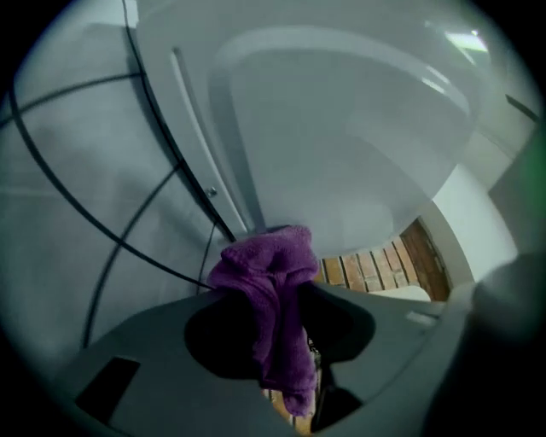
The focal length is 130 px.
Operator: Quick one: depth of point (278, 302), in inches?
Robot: Roughly 3 inches from the viewpoint.
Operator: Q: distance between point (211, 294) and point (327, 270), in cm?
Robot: Roughly 38 centimeters in a straight line.
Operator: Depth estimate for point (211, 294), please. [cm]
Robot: The camera is 6 centimeters from point (211, 294).
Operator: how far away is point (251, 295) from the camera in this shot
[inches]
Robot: 3 inches, roughly.
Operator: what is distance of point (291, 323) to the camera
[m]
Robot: The depth is 0.08 meters.
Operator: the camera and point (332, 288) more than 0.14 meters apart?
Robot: no
